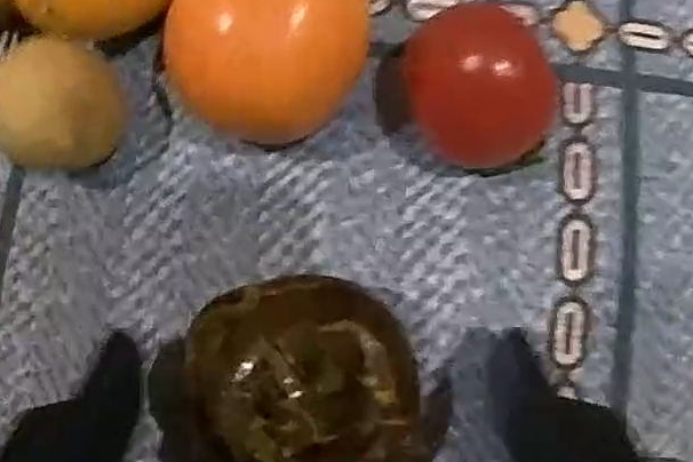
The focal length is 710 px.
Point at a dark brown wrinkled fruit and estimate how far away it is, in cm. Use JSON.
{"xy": [302, 396], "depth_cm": 10.5}
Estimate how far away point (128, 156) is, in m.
0.141
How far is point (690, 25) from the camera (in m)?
0.139
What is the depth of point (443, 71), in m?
0.119
